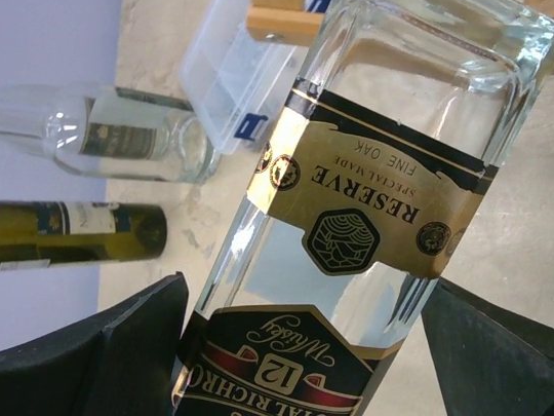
The brown label at pixel (x=357, y=180) is approximately 2.1 inches in width.
The depth at the black-and-gold label at pixel (x=273, y=364) is 4.5 inches.
